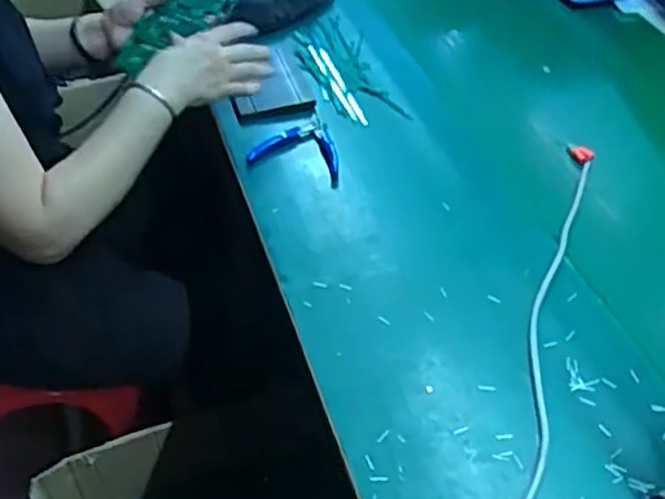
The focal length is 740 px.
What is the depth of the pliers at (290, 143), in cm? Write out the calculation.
Opposite edges: (245, 157), (339, 180)
True span across the line of sight ≈ 11.7 cm
Span in pixels = sqrt((339 - 245)^2 + (180 - 157)^2) = 97 px
Distance = focal length * true span / span in pixels = 740 * 11.7 / 97 = 89.3 cm
